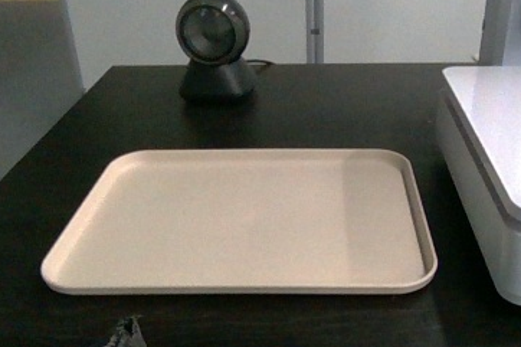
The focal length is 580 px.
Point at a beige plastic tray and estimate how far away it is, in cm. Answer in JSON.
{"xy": [173, 221], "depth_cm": 51.1}
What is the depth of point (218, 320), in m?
0.407
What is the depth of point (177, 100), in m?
0.757
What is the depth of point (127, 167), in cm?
59.1
